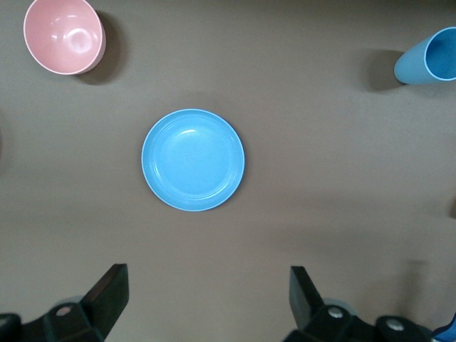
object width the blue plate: 8 inches
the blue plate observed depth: 22 inches
